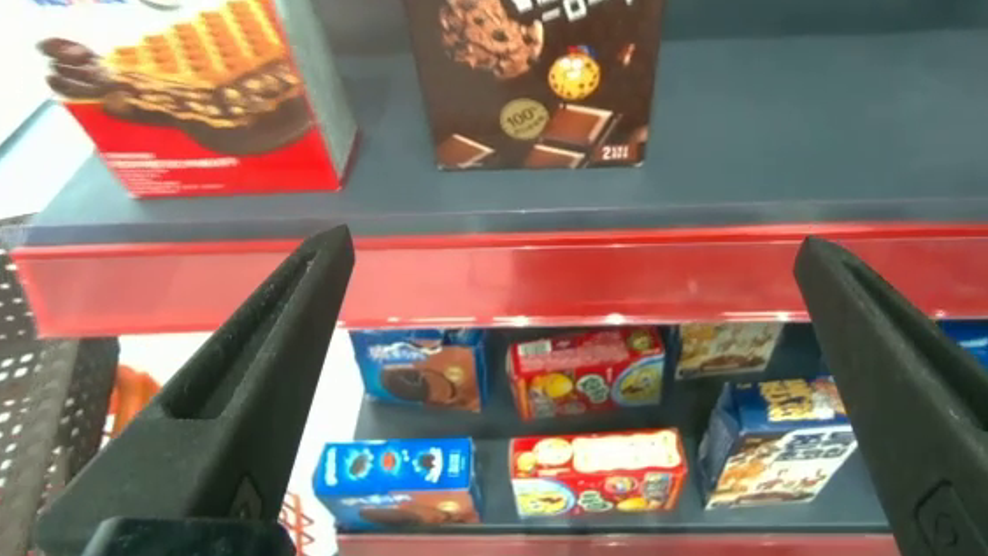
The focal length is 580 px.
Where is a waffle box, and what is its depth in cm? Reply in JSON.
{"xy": [534, 30], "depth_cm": 20.0}
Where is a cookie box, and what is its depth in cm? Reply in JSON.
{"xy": [595, 472], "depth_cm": 48.9}
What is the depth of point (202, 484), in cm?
7.0
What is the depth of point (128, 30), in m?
0.191
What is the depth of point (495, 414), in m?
0.618
